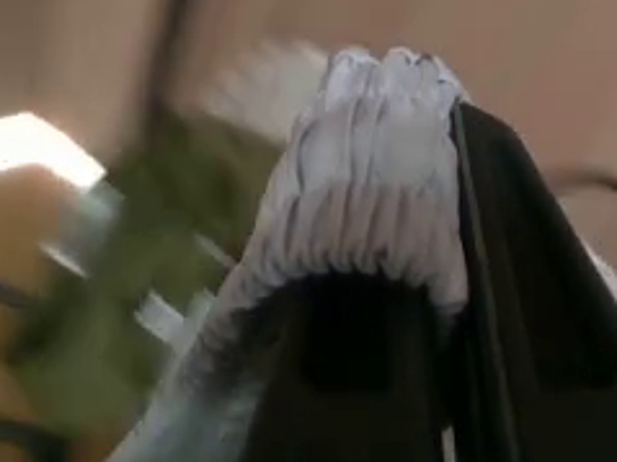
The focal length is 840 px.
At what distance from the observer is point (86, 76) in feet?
3.364

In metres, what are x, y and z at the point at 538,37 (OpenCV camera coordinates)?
(0.285, -0.240, 1.010)

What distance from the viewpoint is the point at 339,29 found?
3.239ft

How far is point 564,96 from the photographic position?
1.078m

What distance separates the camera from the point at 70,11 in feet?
3.140

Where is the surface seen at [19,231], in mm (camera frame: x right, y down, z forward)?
(-331, -2, 988)

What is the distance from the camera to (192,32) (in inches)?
38.84

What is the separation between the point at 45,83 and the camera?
1.028 meters

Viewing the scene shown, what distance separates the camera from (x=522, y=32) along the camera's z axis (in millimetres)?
1003

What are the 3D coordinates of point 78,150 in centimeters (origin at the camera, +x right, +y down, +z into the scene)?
(-28.7, -10.2, 106.9)

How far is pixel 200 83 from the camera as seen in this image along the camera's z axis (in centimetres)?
104.2

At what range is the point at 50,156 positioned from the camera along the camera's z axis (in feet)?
3.476
